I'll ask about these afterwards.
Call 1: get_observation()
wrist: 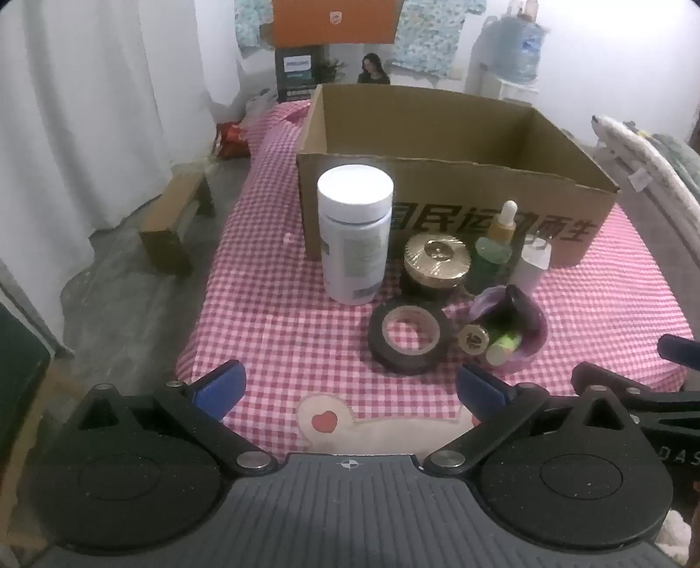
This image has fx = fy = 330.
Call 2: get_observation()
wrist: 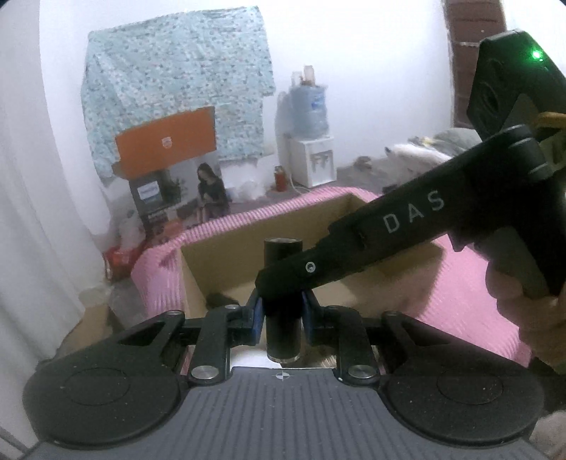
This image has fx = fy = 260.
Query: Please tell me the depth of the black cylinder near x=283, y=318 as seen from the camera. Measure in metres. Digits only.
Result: 0.131
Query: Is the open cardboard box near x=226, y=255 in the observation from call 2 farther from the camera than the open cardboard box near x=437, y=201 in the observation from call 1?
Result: yes
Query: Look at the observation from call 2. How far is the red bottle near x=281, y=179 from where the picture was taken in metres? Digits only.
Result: 1.868
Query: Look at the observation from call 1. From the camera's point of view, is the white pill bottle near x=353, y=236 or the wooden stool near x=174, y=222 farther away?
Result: wooden stool
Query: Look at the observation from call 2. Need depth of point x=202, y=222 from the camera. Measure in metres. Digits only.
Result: 1.240
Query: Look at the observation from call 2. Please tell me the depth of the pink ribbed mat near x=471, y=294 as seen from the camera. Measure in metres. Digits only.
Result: 0.337
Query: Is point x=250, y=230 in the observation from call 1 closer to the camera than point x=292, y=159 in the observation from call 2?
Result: yes
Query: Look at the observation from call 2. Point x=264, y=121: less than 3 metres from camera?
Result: yes
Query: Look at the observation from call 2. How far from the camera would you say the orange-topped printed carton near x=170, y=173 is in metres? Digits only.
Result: 1.063
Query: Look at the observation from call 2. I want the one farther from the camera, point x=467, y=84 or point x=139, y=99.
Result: point x=467, y=84
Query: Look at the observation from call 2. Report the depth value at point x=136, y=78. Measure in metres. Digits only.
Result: 1.281
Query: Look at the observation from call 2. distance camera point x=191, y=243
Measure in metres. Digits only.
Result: 0.371
